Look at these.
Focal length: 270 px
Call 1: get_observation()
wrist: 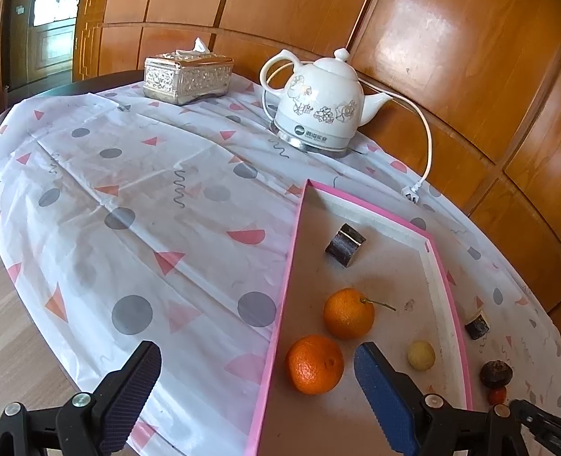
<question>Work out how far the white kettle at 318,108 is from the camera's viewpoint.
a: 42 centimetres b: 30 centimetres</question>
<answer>a</answer>
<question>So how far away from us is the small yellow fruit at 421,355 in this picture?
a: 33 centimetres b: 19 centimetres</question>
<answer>b</answer>
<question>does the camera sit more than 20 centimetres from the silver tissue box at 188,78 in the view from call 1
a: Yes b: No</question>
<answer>a</answer>
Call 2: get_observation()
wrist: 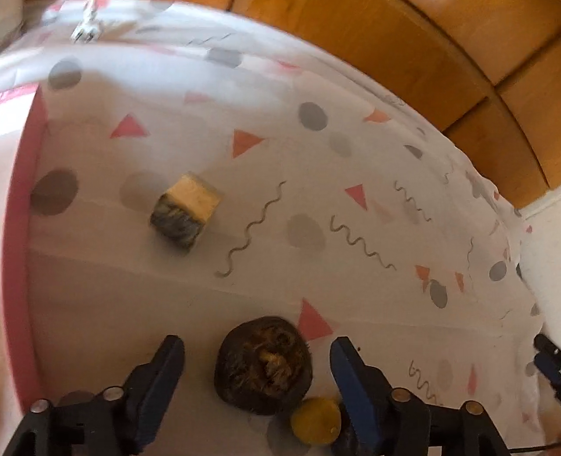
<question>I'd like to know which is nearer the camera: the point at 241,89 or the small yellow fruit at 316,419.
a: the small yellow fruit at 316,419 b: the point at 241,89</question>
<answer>a</answer>
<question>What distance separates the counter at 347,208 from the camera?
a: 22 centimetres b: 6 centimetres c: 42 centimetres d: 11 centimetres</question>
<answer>a</answer>
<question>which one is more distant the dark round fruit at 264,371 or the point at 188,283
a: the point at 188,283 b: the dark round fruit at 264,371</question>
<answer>a</answer>
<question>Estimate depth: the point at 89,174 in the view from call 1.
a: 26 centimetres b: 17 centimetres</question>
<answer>a</answer>
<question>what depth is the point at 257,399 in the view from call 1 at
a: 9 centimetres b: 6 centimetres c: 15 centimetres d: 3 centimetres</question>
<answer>c</answer>
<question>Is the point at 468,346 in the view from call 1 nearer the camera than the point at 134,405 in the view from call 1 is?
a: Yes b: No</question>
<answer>b</answer>
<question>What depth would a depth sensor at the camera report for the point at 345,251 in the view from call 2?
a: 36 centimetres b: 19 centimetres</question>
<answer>b</answer>
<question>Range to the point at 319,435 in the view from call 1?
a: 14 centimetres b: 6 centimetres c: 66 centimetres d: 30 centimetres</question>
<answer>a</answer>
